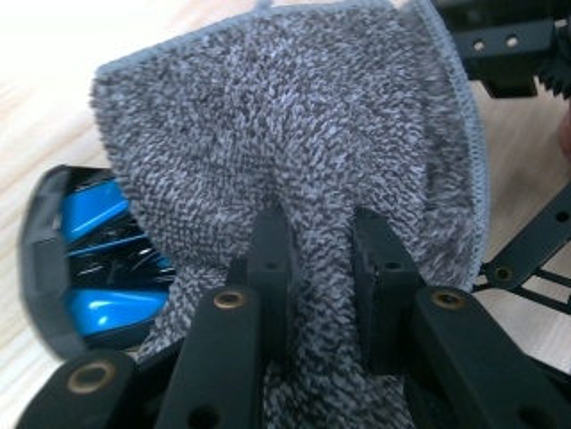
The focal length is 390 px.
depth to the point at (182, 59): 10.8cm
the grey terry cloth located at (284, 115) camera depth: 10.1cm
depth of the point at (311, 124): 10.0cm
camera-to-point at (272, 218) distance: 9.5cm
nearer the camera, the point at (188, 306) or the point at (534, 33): the point at (188, 306)
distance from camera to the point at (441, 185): 10.2cm
